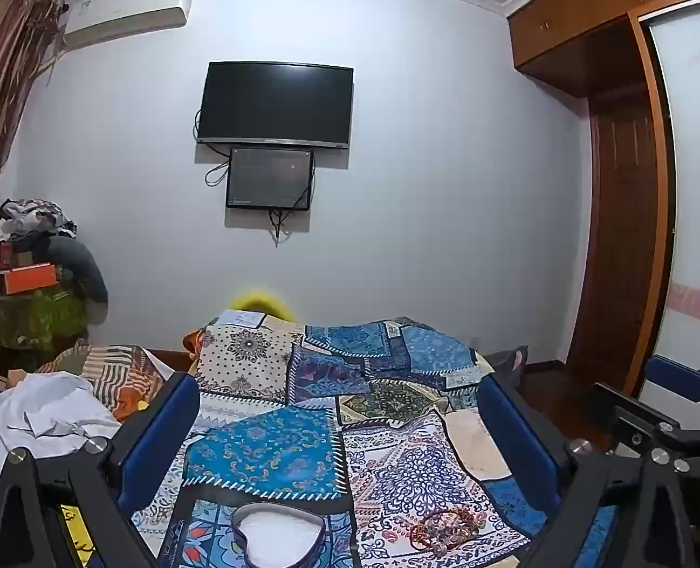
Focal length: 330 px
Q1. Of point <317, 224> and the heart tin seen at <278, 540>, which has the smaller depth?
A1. heart tin seen at <278, 540>

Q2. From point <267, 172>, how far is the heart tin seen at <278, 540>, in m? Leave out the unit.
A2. 1.455

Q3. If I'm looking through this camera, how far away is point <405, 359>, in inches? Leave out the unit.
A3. 35.9

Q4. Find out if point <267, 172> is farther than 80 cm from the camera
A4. Yep.

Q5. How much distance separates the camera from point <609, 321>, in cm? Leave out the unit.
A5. 162.0

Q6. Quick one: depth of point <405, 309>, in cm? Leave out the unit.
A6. 179.5

